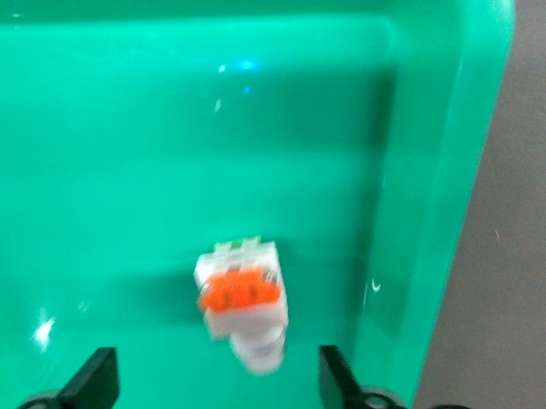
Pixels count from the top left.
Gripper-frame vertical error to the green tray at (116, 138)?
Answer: 104 mm up.
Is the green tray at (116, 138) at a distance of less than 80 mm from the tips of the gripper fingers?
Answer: No.
